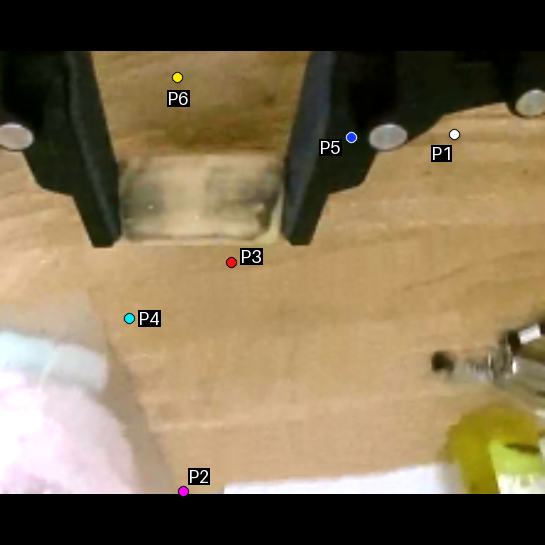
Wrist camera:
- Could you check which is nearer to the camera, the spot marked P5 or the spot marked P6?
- The spot marked P5, it seems.
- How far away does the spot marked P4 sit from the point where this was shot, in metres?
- I'd estimate 0.195 metres.
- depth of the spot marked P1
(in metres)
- 0.156 metres, roughly.
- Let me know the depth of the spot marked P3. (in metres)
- Roughly 0.182 metres from the viewpoint.
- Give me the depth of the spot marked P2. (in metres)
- Its depth is about 0.264 metres.
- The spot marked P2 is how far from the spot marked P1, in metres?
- Best guess: 0.231 metres.
